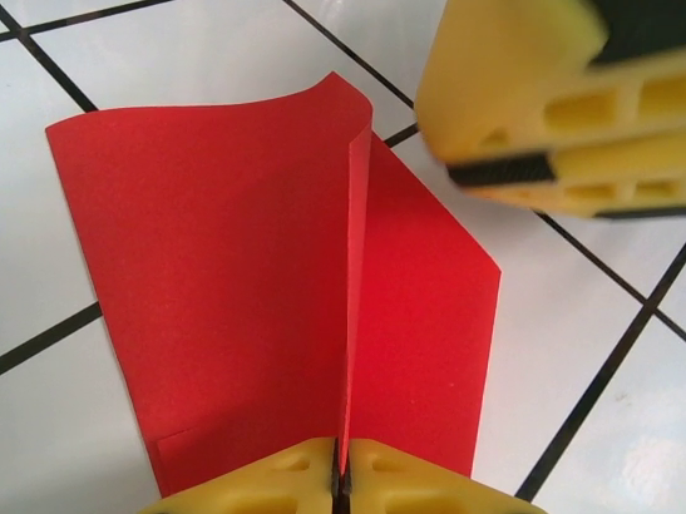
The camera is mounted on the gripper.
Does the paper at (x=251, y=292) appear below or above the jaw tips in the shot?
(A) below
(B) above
(B) above
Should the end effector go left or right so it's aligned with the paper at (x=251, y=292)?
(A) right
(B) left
(B) left
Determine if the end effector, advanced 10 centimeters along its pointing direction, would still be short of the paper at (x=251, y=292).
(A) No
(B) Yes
(A) No
